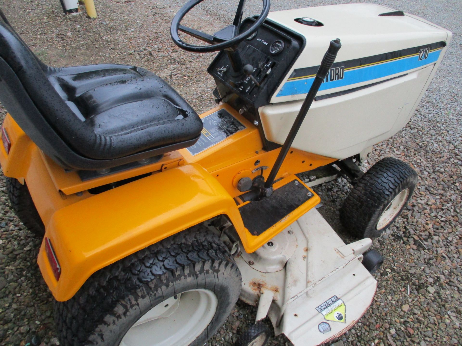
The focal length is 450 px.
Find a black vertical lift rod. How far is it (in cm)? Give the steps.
Position in the image: (303, 111)
Edge pixels: (263, 194), (338, 38)
Span in the image = √((338 − 263)² + (194 − 38)²) = 173 px
Physical span ≈ 45.4 cm
Distance = focal length × physical span / span in the image = 450 × 45.4 / 173 = 118.1 cm
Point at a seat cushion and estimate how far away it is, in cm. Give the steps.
Position in the image: (126, 108)
Edge pixels: (49, 79), (198, 135)
Span in the image = √((198 − 49)² + (135 − 79)²) = 159 px
Physical span ≈ 40.5 cm
Distance = focal length × physical span / span in the image = 450 × 40.5 / 159 = 114.6 cm
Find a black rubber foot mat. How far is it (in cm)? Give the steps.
Position in the image: (274, 207)
Edge pixels: (244, 225), (307, 188)
Span in the image = √((307 − 244)² + (225 − 188)²) = 73 px
Physical span ≈ 23.6 cm
Distance = focal length × physical span / span in the image = 450 × 23.6 / 73 = 145.5 cm
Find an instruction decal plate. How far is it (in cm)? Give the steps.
Position in the image: (215, 130)
Edge pixels: (189, 151), (234, 116)
Span in the image = √((234 − 189)² + (151 − 116)²) = 57 px
Physical span ≈ 17.2 cm
Distance = focal length × physical span / span in the image = 450 × 17.2 / 57 = 135.8 cm
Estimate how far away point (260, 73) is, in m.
1.303
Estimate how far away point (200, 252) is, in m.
1.129
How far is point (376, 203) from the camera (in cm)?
155.7
